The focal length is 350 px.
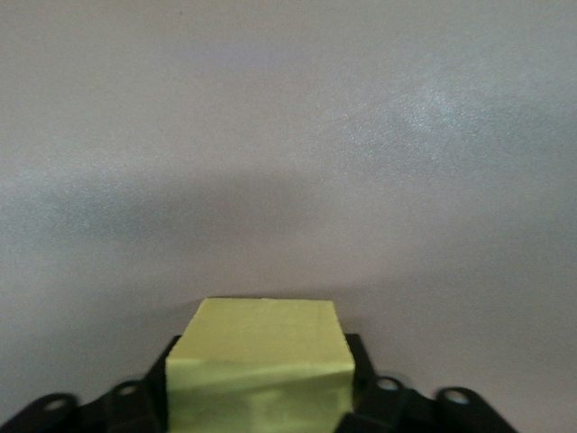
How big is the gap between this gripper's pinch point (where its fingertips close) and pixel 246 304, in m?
0.021

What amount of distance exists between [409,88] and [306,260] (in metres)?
0.096

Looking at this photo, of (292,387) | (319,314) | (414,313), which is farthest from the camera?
(414,313)

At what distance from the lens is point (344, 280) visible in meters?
0.176

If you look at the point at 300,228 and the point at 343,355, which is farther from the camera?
the point at 300,228

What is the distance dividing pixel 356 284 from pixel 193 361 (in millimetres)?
90

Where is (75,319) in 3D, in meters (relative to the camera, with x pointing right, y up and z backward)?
(-0.110, -0.052, -0.176)

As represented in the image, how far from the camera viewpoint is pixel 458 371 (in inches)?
7.22

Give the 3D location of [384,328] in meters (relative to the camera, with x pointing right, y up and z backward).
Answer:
(0.048, -0.057, -0.180)

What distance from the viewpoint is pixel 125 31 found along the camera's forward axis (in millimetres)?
159

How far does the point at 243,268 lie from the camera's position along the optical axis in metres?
0.174

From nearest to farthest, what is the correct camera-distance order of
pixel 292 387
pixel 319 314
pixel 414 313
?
pixel 292 387 → pixel 319 314 → pixel 414 313

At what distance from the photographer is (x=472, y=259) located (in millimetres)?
176

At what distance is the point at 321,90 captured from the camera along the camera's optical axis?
0.164 m

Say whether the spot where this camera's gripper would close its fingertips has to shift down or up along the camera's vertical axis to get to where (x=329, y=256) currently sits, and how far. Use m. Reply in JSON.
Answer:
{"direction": "up", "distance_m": 0.040}

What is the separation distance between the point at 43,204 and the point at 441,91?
0.199 meters

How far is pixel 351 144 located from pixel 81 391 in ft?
0.616

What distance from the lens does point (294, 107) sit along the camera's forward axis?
0.540 ft

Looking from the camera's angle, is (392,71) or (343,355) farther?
(392,71)

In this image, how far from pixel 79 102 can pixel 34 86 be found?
0.022 metres

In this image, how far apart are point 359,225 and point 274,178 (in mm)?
48

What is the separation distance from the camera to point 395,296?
17.7 centimetres

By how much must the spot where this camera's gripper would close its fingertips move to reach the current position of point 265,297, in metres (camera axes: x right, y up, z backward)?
(-0.002, 0.020, -0.012)

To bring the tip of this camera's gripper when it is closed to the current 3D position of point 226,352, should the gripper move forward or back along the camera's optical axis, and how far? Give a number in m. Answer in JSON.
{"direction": "back", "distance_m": 0.042}

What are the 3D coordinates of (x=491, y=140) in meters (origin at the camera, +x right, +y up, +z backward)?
(0.098, 0.038, -0.168)

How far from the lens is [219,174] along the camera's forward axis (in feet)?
0.551
